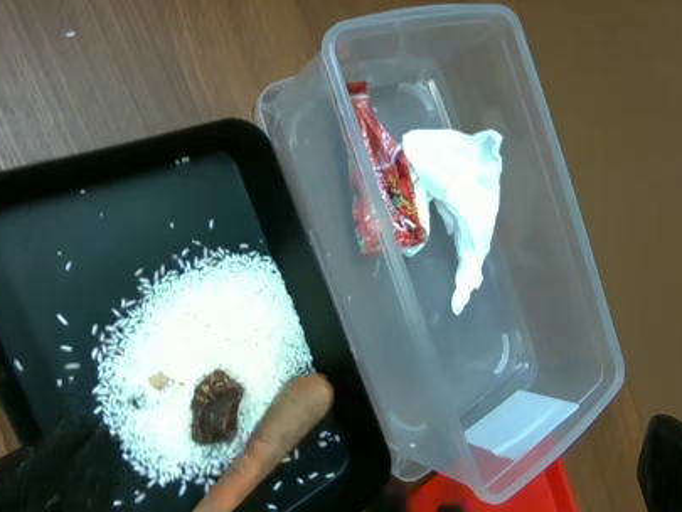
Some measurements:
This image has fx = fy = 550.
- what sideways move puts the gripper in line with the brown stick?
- 5.2 centimeters left
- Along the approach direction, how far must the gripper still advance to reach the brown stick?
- 19.8 centimeters
